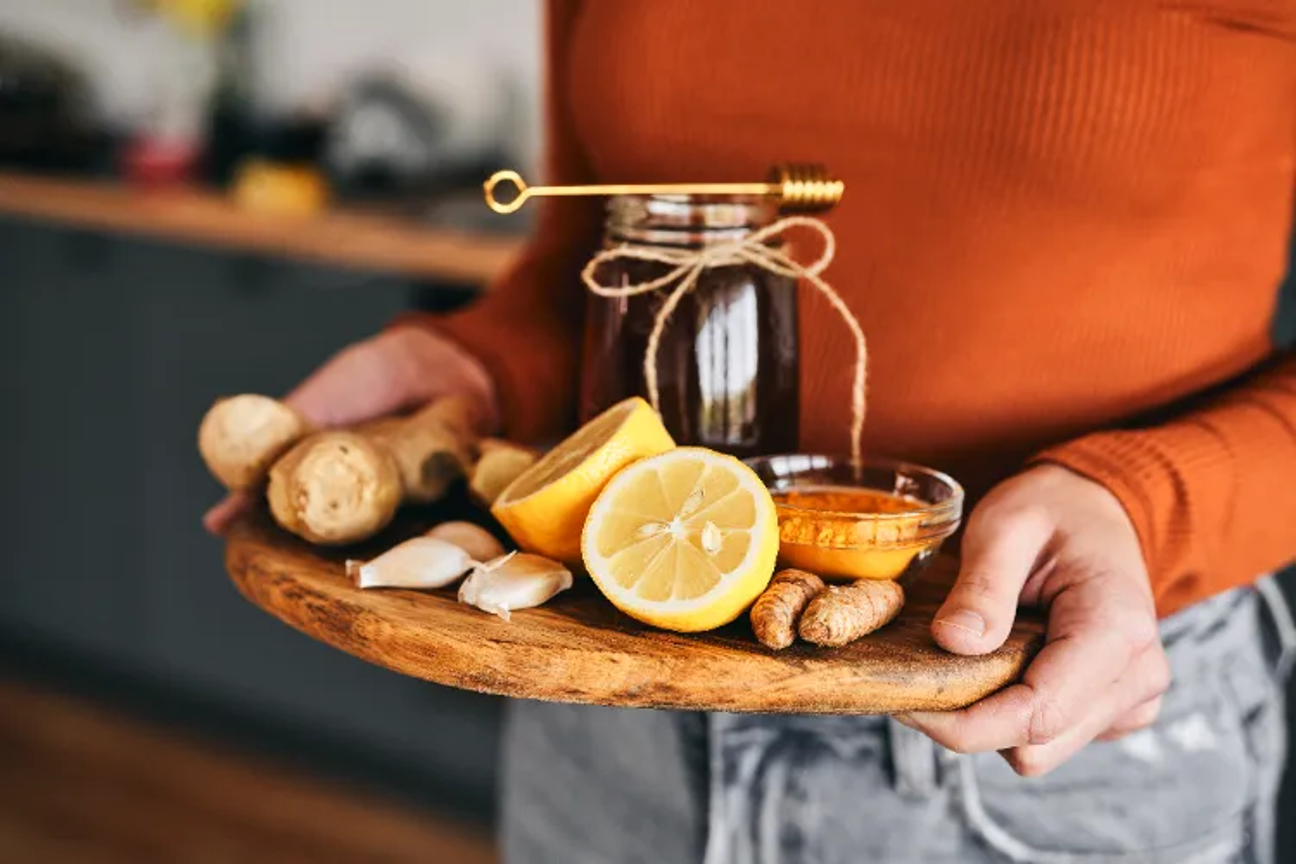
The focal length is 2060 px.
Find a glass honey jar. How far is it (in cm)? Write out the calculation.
Location: (702, 330)
Edge pixels: (640, 196), (750, 455)
Size in pixels = √((750 - 640)² + (455 - 196)²) = 281 px
Actual size ≈ 11.7 cm
Distance from the camera = focal length × actual size / size in pixels = 2060 × 11.7 / 281 = 85.8 cm
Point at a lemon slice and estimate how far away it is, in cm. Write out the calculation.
Location: (683, 540)
Edge pixels: (584, 560), (776, 520)
Size in pixels = √((776 - 584)² + (560 - 520)²) = 196 px
Actual size ≈ 7.3 cm
Distance from the camera = focal length × actual size / size in pixels = 2060 × 7.3 / 196 = 76.7 cm
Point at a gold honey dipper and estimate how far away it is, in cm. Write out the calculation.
Location: (776, 185)
Edge pixels: (482, 189), (845, 185)
Size in pixels = √((845 - 482)² + (189 - 185)²) = 363 px
Actual size ≈ 14.3 cm
Distance from the camera = focal length × actual size / size in pixels = 2060 × 14.3 / 363 = 81.2 cm
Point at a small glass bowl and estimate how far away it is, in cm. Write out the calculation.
Location: (861, 529)
Edge pixels: (776, 507), (958, 527)
Size in pixels = √((958 - 776)² + (527 - 507)²) = 183 px
Actual size ≈ 7.0 cm
Distance from the camera = focal length × actual size / size in pixels = 2060 × 7.0 / 183 = 78.8 cm
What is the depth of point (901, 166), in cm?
90.9
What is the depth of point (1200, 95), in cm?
86.7
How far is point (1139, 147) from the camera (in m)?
0.868
